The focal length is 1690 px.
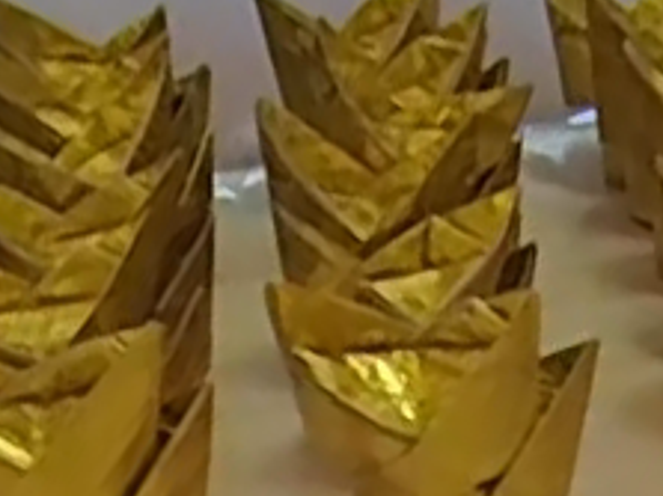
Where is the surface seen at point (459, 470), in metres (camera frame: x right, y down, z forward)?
(0.027, 0.046, 0.350)

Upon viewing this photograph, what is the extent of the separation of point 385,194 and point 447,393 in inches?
3.79

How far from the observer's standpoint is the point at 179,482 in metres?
0.362

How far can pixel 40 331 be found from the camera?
0.382 m

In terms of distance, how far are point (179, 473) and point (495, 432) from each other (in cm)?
6.8

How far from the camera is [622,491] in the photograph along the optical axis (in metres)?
0.395

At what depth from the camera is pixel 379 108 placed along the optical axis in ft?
1.498

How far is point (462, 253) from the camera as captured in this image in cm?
39.5

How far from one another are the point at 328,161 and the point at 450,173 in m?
0.038

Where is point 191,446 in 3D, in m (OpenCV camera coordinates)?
(-0.030, 0.042, 0.360)

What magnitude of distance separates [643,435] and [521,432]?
0.069 m

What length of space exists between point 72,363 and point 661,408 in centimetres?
15.1

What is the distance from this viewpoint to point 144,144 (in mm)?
437

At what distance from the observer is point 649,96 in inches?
17.17

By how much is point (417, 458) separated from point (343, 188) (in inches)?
4.04

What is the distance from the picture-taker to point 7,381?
0.360 meters

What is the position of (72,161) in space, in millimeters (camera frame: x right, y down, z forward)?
(-69, -23, 455)

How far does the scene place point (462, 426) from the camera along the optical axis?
0.345 metres
